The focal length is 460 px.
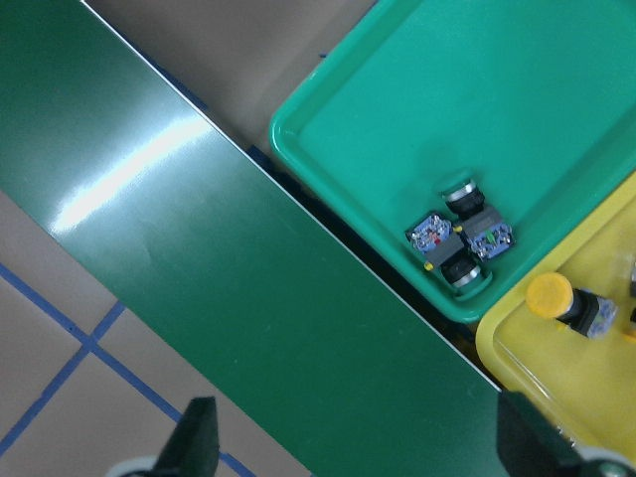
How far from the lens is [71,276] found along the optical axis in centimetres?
42.9

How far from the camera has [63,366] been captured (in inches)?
17.19

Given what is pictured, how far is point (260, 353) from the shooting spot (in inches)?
14.07

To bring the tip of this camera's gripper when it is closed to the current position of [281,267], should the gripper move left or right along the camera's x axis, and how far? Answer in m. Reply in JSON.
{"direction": "left", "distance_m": 0.041}

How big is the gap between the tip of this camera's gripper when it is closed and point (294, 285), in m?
0.196

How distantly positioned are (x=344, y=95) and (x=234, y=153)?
4.84 inches

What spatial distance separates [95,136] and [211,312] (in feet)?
0.519

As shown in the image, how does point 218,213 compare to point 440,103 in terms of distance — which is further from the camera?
point 440,103

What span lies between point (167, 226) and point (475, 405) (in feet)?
0.894

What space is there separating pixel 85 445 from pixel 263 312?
247 mm

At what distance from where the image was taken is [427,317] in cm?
42.6

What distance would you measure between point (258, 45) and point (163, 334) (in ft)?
0.850

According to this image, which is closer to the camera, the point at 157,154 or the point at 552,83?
the point at 157,154

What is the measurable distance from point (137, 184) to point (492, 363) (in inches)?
12.72

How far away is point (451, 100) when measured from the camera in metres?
0.406

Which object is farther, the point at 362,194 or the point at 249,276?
the point at 362,194

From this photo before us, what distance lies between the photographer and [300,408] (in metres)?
0.360

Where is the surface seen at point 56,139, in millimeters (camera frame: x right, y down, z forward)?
(-199, -75, 348)

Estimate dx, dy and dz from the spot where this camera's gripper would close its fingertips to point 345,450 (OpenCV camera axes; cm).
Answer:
(0.8, 10.8, 20.1)

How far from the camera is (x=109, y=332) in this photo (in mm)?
432

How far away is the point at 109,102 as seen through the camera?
0.345 meters

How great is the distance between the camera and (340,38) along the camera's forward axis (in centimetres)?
40.5

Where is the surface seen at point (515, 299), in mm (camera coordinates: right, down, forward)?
(166, 52, 394)

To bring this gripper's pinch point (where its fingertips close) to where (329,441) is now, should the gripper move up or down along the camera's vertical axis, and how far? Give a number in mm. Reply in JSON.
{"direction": "down", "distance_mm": 101}

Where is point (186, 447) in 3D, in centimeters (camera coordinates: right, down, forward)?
(-3.3, 5.2, 11.5)
